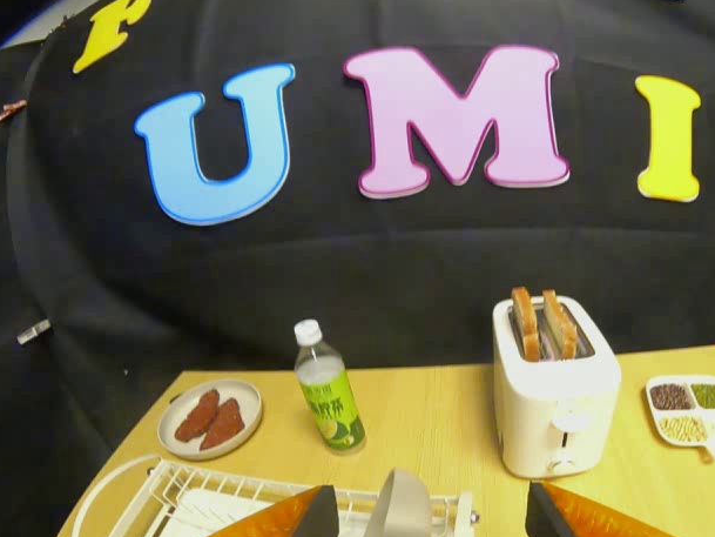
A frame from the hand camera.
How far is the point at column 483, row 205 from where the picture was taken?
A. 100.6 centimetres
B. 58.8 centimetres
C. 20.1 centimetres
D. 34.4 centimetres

B

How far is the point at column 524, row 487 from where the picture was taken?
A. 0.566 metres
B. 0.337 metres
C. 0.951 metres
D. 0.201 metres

B

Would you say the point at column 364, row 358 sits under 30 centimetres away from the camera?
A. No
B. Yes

A

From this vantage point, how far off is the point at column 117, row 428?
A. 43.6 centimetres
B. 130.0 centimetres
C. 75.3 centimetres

C

